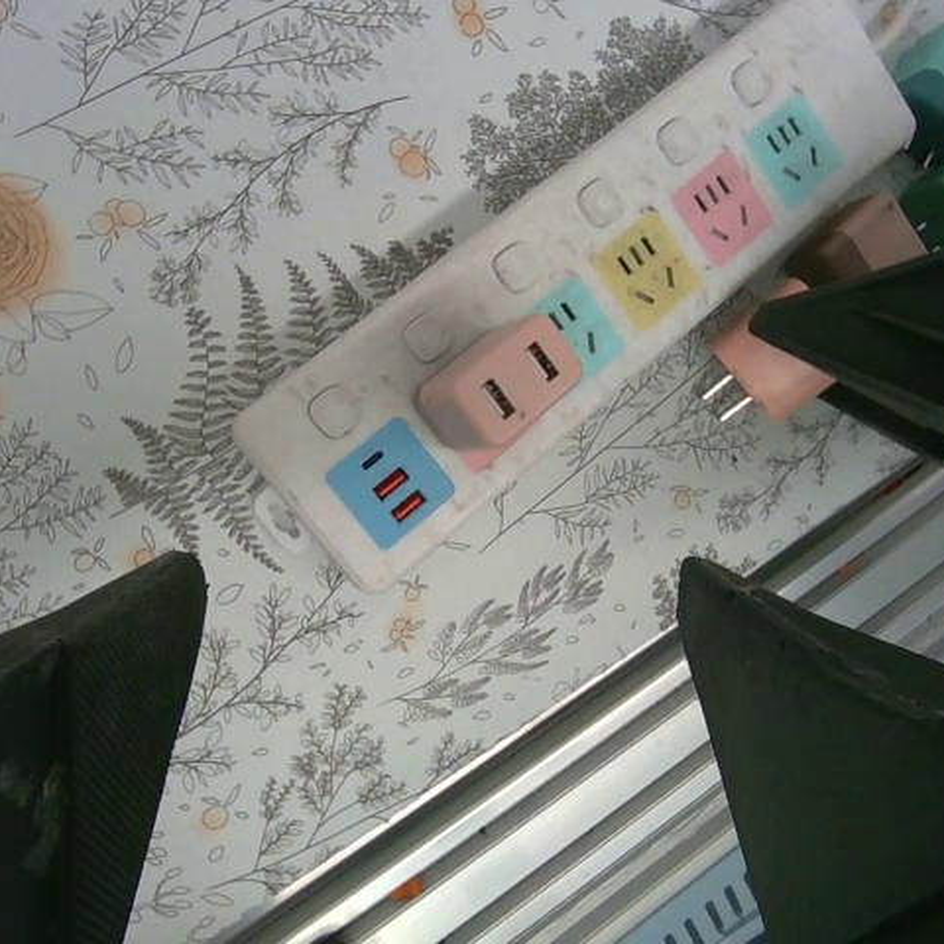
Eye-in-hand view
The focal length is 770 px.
Q: If the power strip were in the middle of the frame, which direction, right or left, would the camera turn to put the pink plug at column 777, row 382 there instead?
A: right
Q: Which half, bottom or top, does the pink plug occupy after the frame is given a three-quarter turn clockwise?
A: top
Q: Turn this picture through a half turn: is the power strip then on the left or right of it?
A: left
